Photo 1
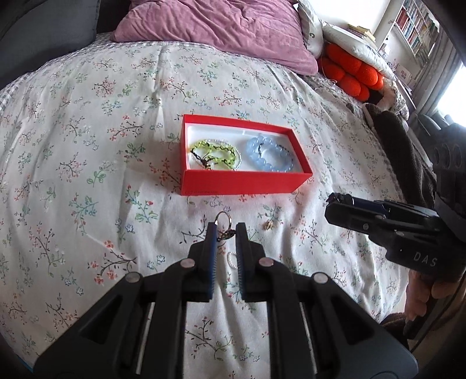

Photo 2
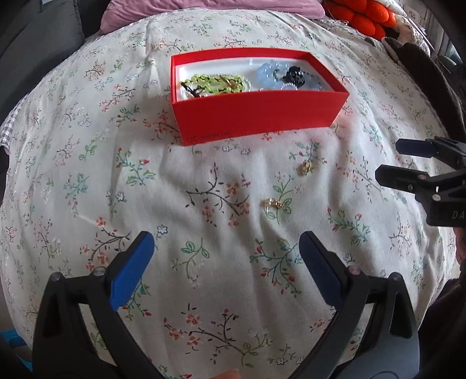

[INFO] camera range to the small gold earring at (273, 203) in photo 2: 147mm
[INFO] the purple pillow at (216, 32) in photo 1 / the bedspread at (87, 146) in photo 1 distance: 540mm
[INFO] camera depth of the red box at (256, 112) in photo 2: 149mm
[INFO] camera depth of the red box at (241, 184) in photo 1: 225mm
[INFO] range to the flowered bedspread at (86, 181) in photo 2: 147mm
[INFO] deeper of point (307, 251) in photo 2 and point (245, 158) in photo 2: point (245, 158) in photo 2
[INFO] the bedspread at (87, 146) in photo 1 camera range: 210mm
